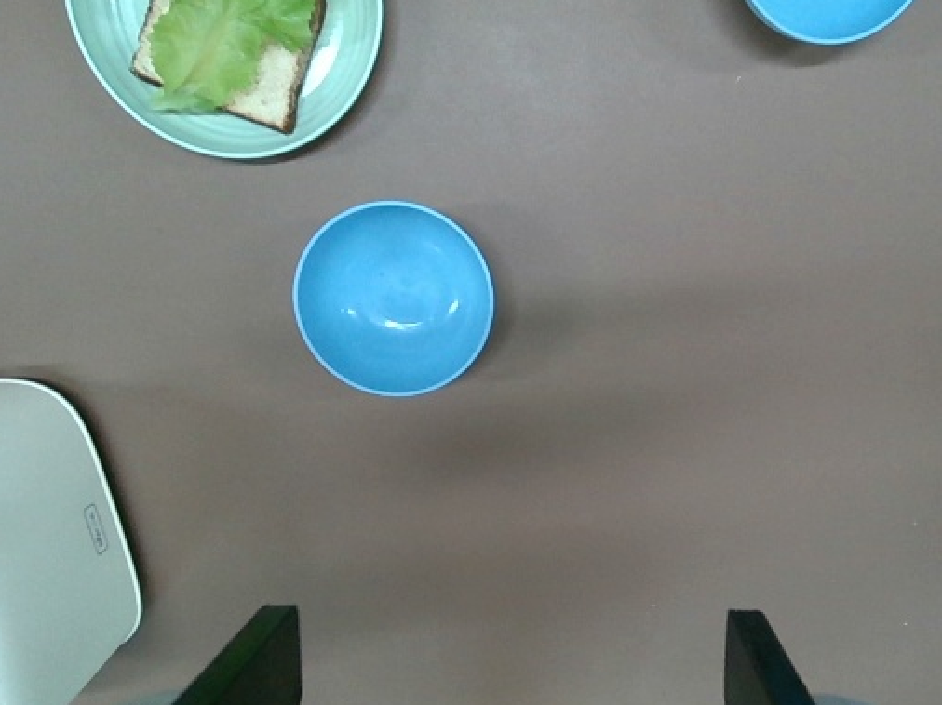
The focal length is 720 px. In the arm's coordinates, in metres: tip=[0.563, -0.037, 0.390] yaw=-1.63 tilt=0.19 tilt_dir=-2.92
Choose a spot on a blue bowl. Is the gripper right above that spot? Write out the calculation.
Blue bowl: at (393, 292)
Going straight down, the gripper lands at: (520, 295)
Error right in the image ≈ -0.091 m
Error up in the image ≈ 0.009 m
Image right, in the arm's axes = (cos(yaw), sin(yaw)) = (cos(-1.63), sin(-1.63)) = (-0.059, -0.998)
Image up, in the arm's axes = (-sin(yaw), cos(yaw)) = (0.998, -0.059)
Move = error right × image right + error up × image up = -0.091 × (-0.059, -0.998) + 0.009 × (0.998, -0.059) = (0.014, 0.090) m
Target = tip + move = (0.563, -0.037) + (0.014, 0.090) = (0.577, 0.053) m
Length of the move = √(0.014² + 0.090²) = 0.091 m
Lined up (within 0.02 m)? 0.091 ≥ 0.02, so no
